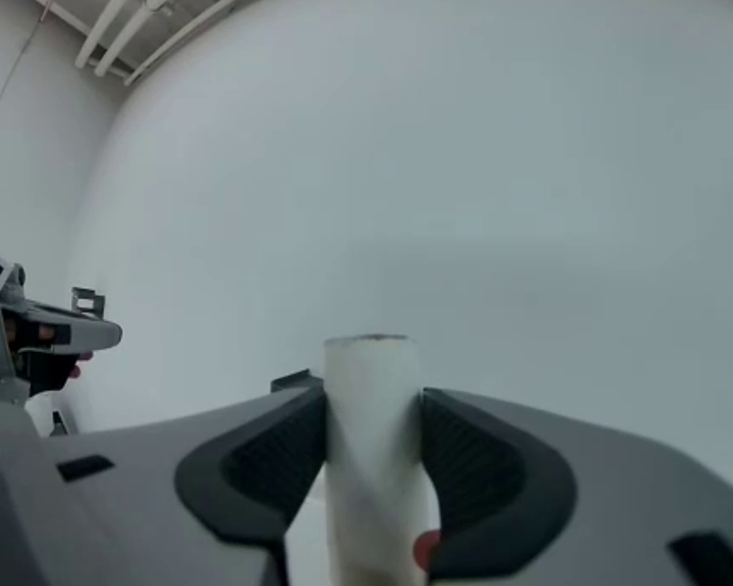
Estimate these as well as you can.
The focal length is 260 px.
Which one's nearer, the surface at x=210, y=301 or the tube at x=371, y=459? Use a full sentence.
Checking the surface at x=210, y=301 against the tube at x=371, y=459, the one with less depth is the tube at x=371, y=459.
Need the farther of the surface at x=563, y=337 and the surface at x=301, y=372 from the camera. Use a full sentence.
Of the surface at x=563, y=337 and the surface at x=301, y=372, the one with the larger depth is the surface at x=301, y=372.
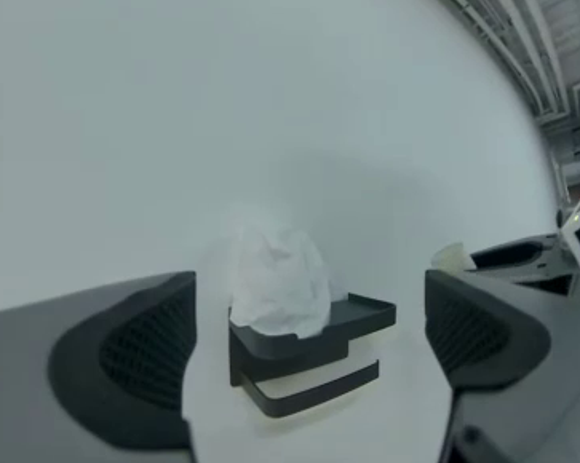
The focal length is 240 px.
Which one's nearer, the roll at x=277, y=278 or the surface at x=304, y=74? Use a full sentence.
Checking the roll at x=277, y=278 against the surface at x=304, y=74, the one with less depth is the roll at x=277, y=278.
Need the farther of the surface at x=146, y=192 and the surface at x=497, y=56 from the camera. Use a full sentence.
Of the surface at x=146, y=192 and the surface at x=497, y=56, the one with the larger depth is the surface at x=497, y=56.
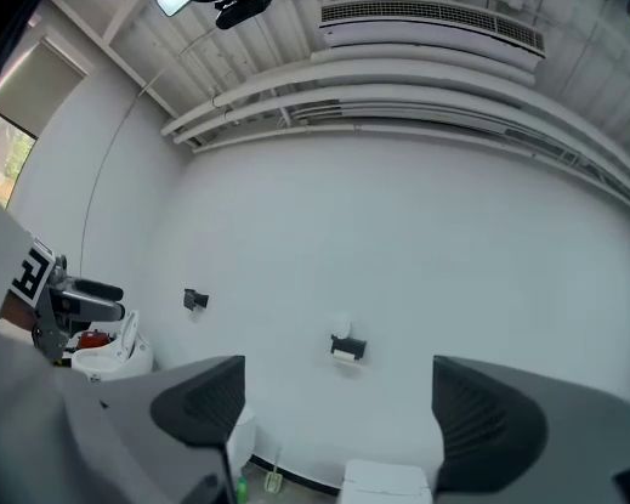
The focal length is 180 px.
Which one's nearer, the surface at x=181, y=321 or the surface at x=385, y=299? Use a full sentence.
Checking the surface at x=181, y=321 against the surface at x=385, y=299, the one with less depth is the surface at x=385, y=299.
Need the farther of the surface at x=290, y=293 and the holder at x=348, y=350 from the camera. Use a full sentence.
Of the surface at x=290, y=293 and the holder at x=348, y=350, the one with the larger depth is the surface at x=290, y=293.
